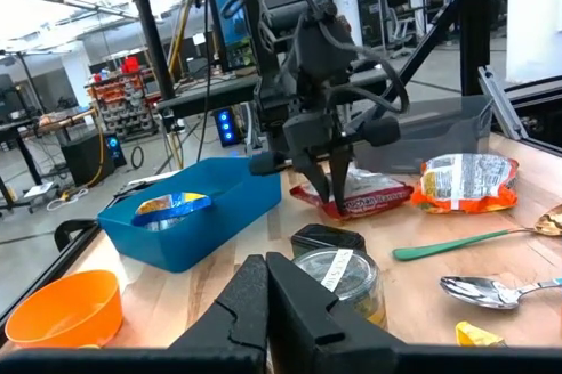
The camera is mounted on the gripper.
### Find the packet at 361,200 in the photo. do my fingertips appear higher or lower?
lower

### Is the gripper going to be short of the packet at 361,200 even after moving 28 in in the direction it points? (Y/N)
N

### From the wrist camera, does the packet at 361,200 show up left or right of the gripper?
right

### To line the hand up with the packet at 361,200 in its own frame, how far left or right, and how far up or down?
right 6.4 in; down 4.1 in

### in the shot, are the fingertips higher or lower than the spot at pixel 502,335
higher

